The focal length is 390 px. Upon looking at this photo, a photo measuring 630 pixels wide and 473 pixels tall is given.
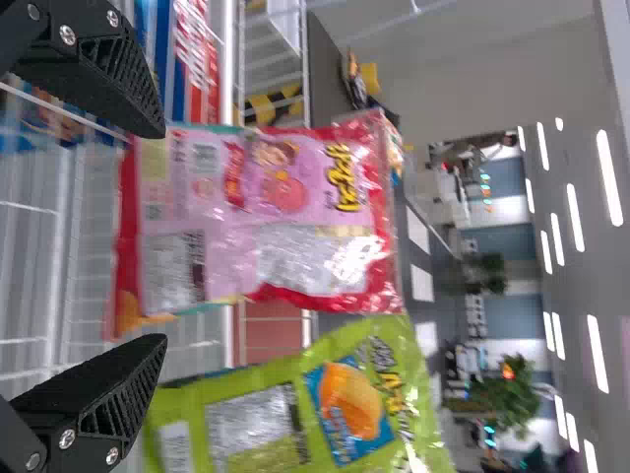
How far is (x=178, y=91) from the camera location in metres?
0.39

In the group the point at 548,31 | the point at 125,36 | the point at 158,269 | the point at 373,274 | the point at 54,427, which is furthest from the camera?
the point at 548,31

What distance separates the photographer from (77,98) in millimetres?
129

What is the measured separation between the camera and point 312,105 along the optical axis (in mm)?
1131

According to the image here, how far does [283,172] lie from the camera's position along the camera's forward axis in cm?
28.3

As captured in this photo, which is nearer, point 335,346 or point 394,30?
point 335,346

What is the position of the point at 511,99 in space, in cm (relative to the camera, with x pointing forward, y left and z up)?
(180.9, -90.1, 63.7)

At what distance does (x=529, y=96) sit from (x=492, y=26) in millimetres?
494

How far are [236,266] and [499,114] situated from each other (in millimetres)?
2035

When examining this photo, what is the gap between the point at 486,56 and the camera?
4.996ft

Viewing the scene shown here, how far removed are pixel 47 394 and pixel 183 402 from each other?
19.1 centimetres

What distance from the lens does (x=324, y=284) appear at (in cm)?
29.4

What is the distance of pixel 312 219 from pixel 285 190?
0.03 metres

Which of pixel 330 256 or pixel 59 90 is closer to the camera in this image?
pixel 59 90

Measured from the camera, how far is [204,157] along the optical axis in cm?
27.1

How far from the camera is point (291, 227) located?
0.28 metres

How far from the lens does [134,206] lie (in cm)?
25.8

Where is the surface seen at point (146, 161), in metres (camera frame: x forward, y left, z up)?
(0.261, 0.117, 0.049)

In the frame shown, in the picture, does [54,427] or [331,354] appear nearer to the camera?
[54,427]

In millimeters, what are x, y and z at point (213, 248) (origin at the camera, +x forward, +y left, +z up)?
(259, 71, -10)

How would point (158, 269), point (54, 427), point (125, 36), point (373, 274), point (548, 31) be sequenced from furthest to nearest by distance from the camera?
point (548, 31) > point (373, 274) > point (158, 269) > point (125, 36) > point (54, 427)

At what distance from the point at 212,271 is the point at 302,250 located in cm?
6.4

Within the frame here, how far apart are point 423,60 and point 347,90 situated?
397 millimetres
